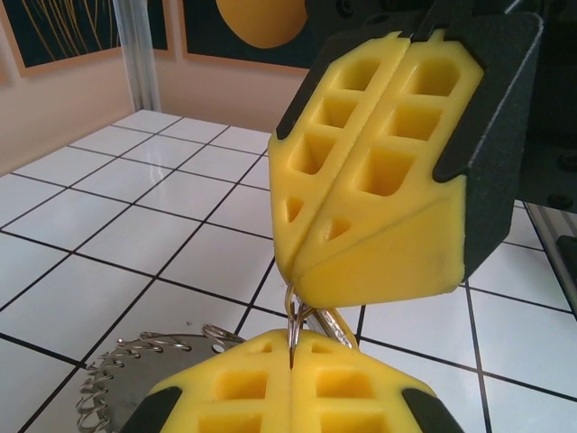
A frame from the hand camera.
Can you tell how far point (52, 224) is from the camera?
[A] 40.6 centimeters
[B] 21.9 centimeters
A

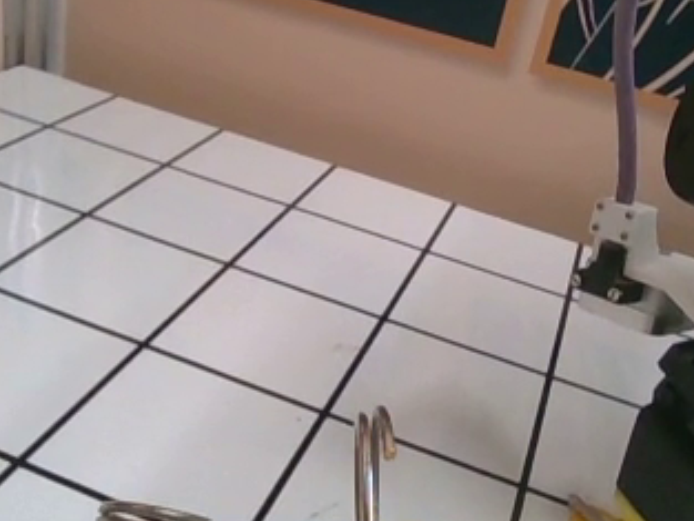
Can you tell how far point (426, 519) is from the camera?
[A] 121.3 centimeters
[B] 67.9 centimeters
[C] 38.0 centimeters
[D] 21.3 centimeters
C

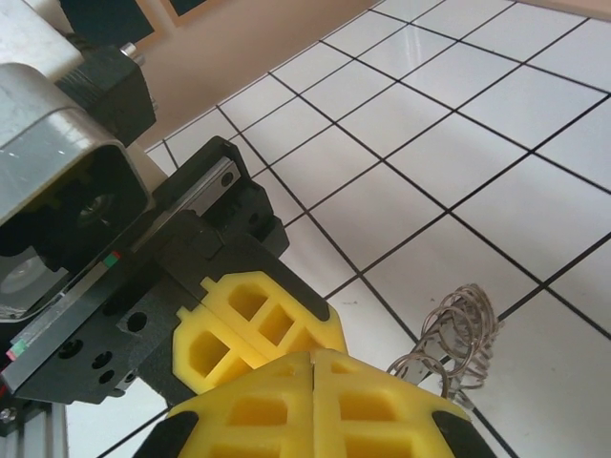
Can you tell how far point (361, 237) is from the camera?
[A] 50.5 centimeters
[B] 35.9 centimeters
B

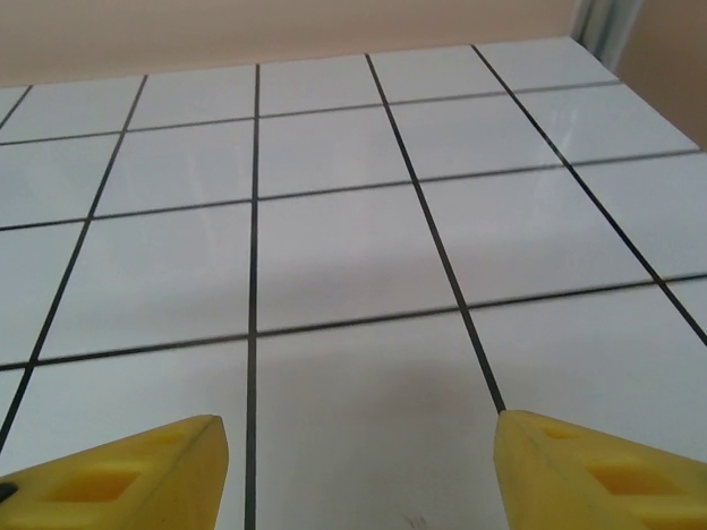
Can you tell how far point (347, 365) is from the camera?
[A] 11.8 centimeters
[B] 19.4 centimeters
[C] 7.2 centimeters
B

